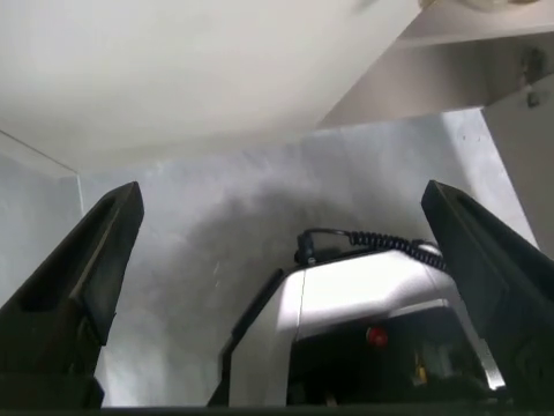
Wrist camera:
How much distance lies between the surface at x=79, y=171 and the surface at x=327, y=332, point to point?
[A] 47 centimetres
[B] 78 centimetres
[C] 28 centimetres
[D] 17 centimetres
A
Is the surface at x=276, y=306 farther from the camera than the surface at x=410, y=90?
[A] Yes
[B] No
B
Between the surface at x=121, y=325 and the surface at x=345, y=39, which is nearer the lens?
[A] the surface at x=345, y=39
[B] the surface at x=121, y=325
A
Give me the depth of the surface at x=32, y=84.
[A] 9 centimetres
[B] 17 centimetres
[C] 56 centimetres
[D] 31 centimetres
D
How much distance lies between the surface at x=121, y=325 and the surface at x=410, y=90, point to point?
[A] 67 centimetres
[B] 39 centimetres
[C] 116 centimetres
A
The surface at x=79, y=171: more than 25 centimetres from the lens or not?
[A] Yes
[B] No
A
